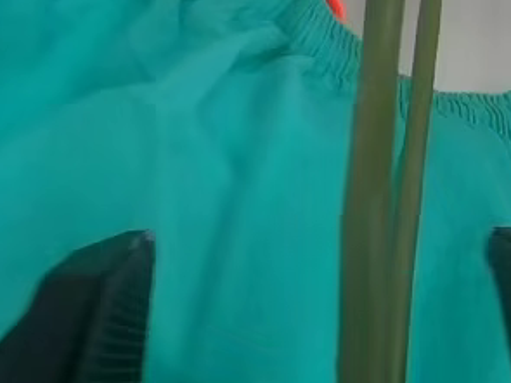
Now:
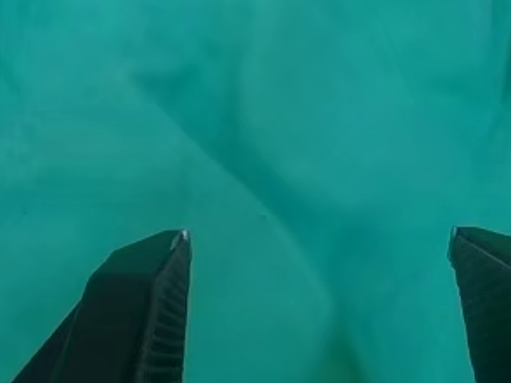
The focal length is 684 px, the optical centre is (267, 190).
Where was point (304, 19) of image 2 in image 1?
[203, 224]
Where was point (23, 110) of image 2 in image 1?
out of view
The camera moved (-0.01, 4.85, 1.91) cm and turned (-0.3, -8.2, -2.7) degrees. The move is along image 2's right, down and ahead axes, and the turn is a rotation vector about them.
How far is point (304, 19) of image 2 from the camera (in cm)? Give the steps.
Same point in image 1: (203, 224)
Lens distortion: small
Corrected for the turn = (203, 224) rotated by (0.3, 8.2, 2.7) degrees = (300, 220)
Parallax in y = 220 − 19 = 201 px
Pixels from centre = 220 − 190 = 30 px
Depth = (focal length × move down − pixels from centre × move ahead) ÷ parallax = (684 × 4.85 − 30 × 1.91) ÷ 201 = (3317.4 − 57.3) ÷ 201 = 3260.1 ÷ 201 = 16.2 cm
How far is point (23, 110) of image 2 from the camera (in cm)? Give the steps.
Same point in image 1: out of view, so can't triangulate
Depth by eye ≈ 13.6 cm
